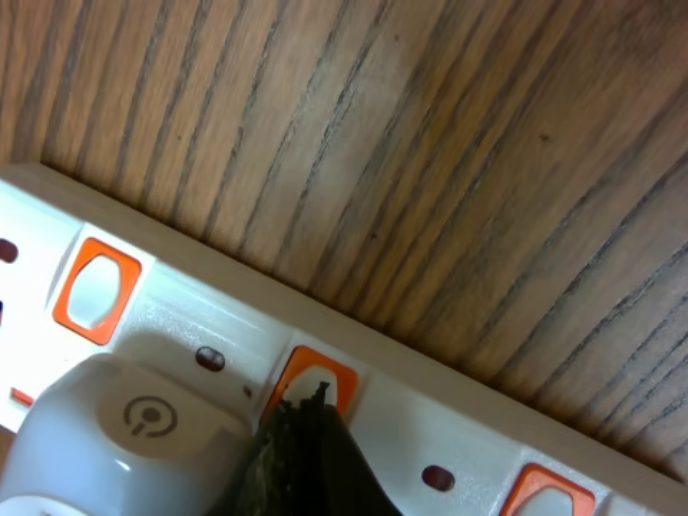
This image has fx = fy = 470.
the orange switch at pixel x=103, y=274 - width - 1.5 centimeters
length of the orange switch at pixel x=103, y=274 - 2.2 centimeters
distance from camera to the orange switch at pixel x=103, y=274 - 10.6 centimeters
